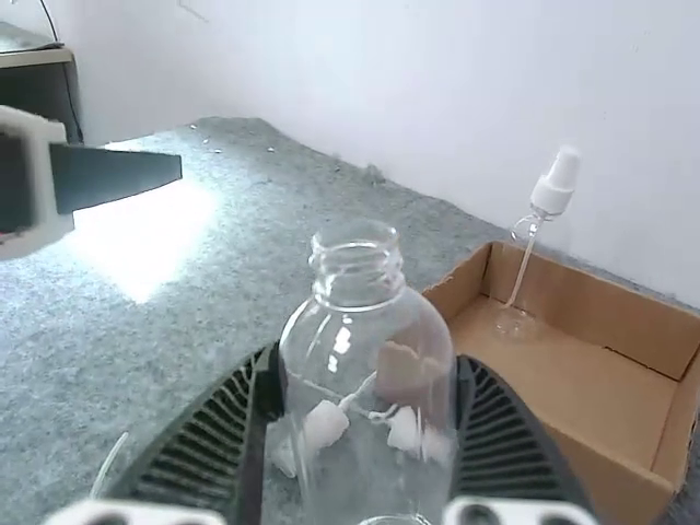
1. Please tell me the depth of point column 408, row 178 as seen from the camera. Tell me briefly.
About 61.8 cm.
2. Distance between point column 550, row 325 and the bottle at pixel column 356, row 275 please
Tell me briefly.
My estimate is 33.4 cm.
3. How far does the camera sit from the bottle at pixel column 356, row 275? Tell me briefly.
11.2 cm from the camera.
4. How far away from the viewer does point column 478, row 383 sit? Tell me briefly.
11.2 cm.
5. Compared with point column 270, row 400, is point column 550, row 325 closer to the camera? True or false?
False.
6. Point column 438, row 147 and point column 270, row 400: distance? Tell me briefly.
It's about 49.8 cm.
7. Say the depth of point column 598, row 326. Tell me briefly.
That's 38.1 cm.
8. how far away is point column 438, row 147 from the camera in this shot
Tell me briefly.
It's roughly 57.0 cm from the lens.
